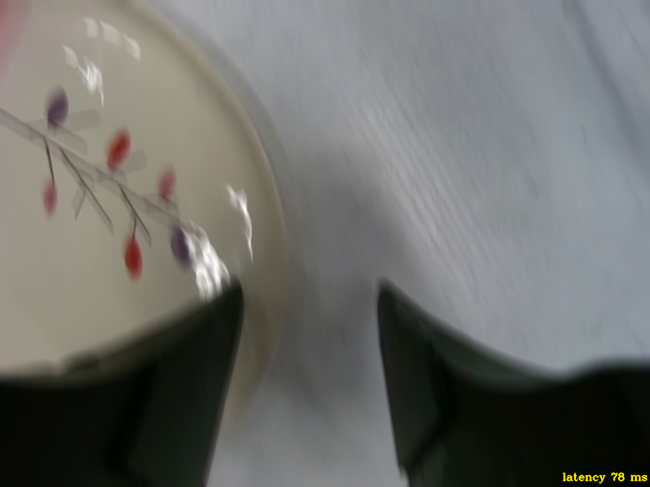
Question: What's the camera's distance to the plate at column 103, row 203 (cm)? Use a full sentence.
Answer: The plate at column 103, row 203 appears at a camera distance of 16.0 cm.

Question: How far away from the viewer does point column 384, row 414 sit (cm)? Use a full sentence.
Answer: Seen from the camera, point column 384, row 414 lies at a depth of 16.9 cm.

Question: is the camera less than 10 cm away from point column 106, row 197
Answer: nope

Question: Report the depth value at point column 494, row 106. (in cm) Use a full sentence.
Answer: Point column 494, row 106 lies at roughly 14.7 cm from the camera.

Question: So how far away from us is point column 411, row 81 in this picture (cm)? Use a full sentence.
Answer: From the look of it, point column 411, row 81 is 14.7 cm from the camera.

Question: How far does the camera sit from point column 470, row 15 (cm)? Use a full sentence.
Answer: The camera sees point column 470, row 15 at a depth of 14.3 cm.

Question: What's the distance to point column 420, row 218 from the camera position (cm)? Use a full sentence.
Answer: The estimated depth of point column 420, row 218 from the camera is 15.5 cm.

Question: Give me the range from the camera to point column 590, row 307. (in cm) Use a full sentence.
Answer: Along the camera's viewing axis, point column 590, row 307 is 15.8 cm out.

